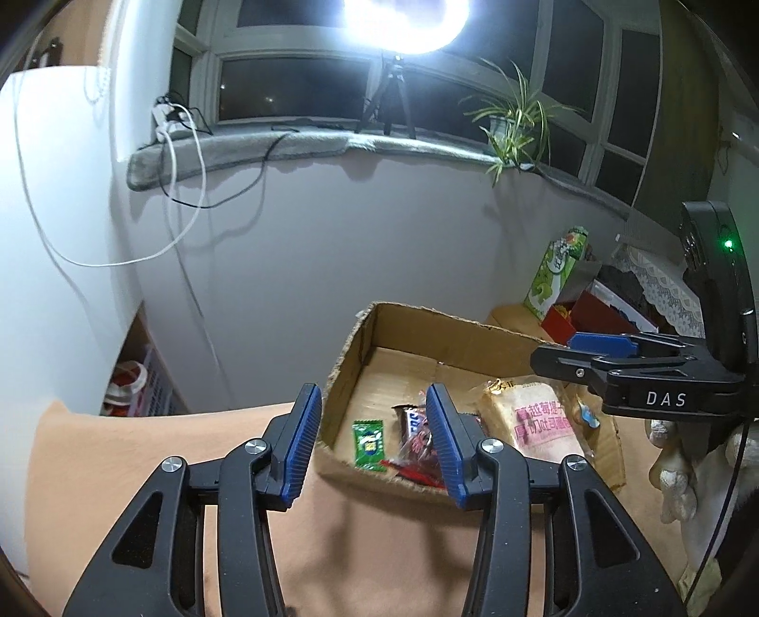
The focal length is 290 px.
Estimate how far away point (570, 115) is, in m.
1.190
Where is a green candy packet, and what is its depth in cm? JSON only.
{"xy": [369, 446], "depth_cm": 22.6}
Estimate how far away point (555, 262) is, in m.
0.768
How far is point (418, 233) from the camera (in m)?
0.632
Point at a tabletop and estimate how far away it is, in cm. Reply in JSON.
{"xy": [142, 450], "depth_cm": 17.8}
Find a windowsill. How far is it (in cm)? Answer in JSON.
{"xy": [284, 147], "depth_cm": 43.7}
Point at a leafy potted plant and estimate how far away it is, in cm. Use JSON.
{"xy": [513, 124], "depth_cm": 49.2}
